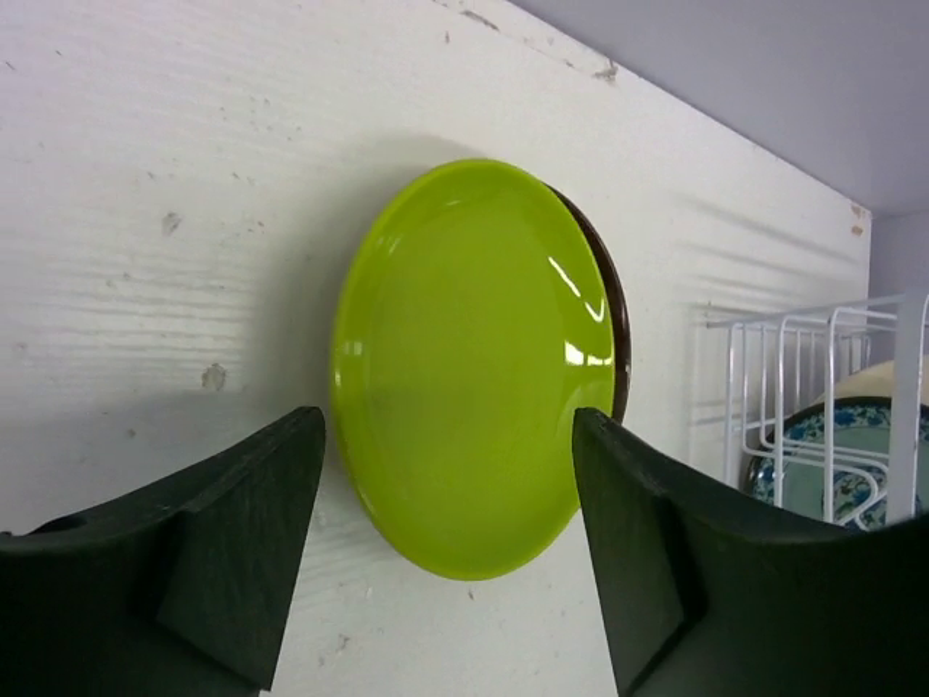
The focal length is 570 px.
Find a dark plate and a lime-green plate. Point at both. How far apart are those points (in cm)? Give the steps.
Dark plate: pixel (620, 349), depth ≈ 26.1 cm
Lime-green plate: pixel (465, 363), depth ≈ 21.8 cm
Difference across the image ≈ 7.1 cm
Depth difference = 26.1 - 21.8 = 4.3 cm
Straight-line distance = √(difference across the image² + depth difference²) = √(7.1² + 4.3²) = 8.3 cm
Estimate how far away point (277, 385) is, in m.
0.180
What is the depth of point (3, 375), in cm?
13.6
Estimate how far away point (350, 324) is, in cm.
17.7
